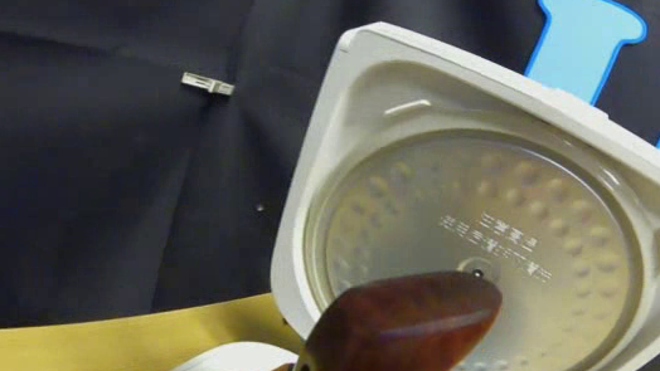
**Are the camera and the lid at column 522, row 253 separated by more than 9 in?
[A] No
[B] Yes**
A

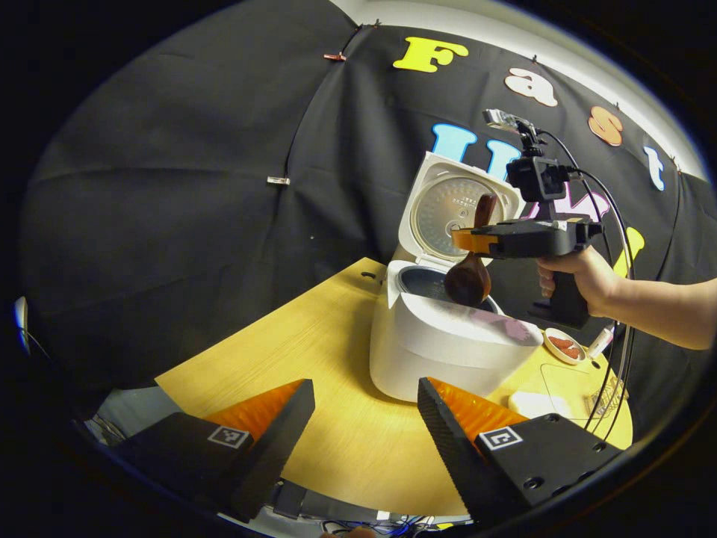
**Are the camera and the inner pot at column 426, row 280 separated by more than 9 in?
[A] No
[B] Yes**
B

